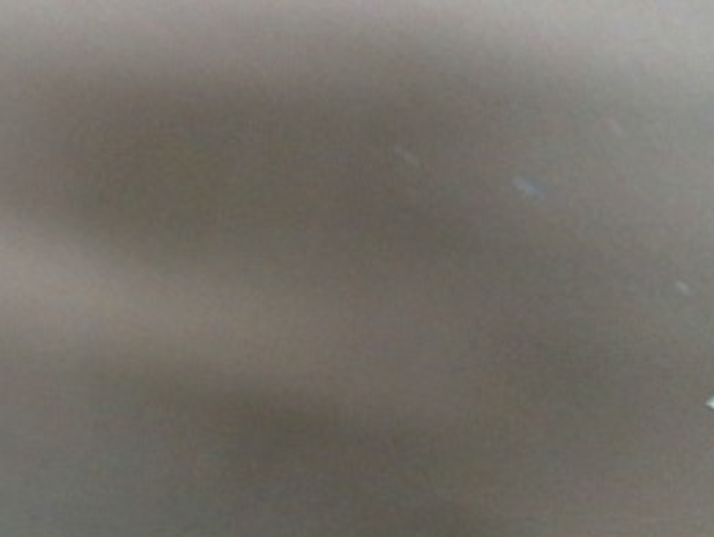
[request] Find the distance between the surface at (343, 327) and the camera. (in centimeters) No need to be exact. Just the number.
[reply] 18
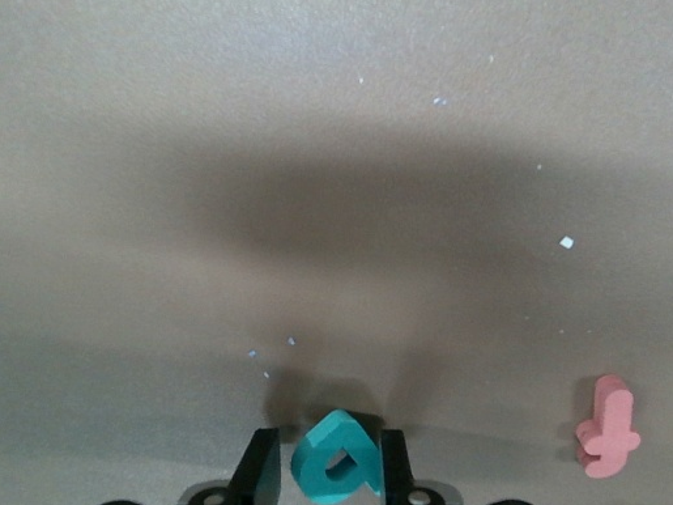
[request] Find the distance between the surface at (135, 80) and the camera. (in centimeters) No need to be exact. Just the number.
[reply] 13
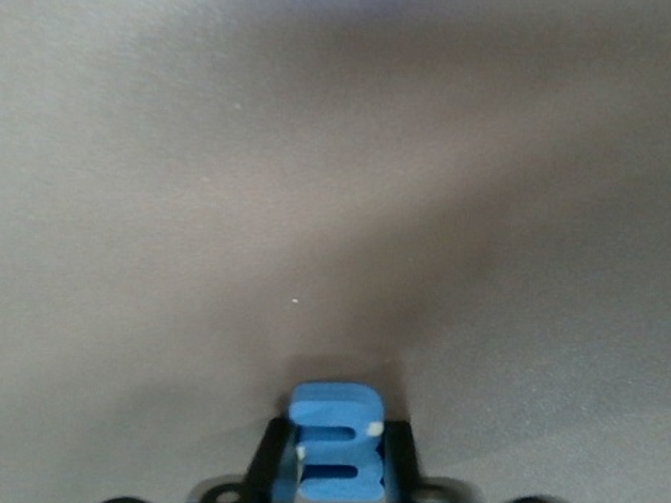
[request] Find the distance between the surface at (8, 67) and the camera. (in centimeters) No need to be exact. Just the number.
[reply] 12
